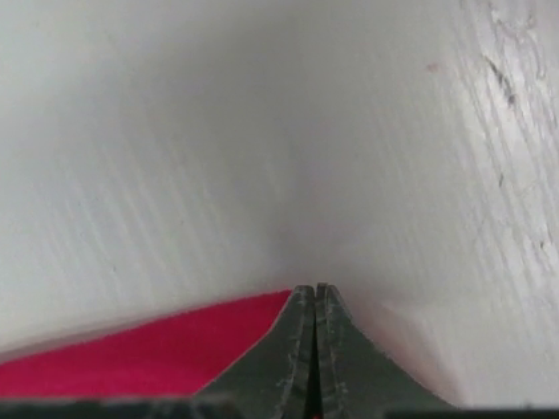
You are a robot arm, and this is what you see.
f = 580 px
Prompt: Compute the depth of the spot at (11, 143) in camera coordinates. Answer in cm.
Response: 16.2

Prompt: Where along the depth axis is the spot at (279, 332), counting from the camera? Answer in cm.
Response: 10.6

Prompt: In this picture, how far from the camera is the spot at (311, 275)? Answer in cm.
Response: 15.8

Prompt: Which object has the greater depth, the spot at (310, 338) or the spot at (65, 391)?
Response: spot at (65, 391)

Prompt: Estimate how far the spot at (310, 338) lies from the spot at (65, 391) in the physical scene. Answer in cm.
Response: 11.2

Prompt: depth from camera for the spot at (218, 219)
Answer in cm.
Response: 15.8

